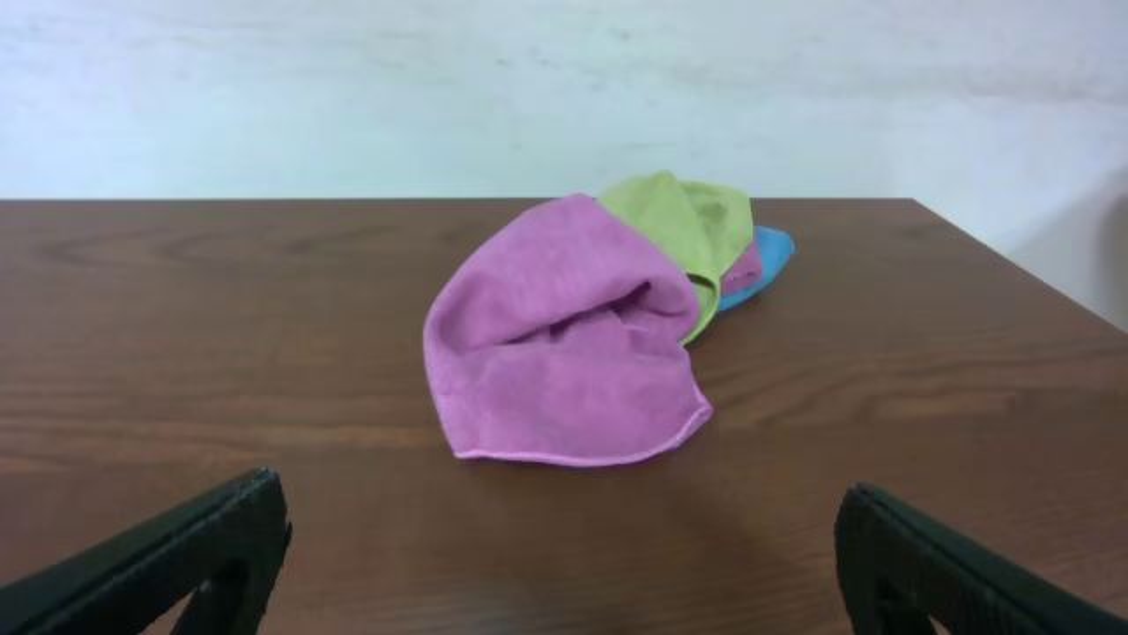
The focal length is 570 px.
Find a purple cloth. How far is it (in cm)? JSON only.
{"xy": [561, 316], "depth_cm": 35.3}
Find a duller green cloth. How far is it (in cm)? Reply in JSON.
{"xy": [691, 214], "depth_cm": 43.9}
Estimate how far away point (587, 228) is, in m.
0.388
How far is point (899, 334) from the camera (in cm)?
44.6
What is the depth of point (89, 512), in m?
0.278
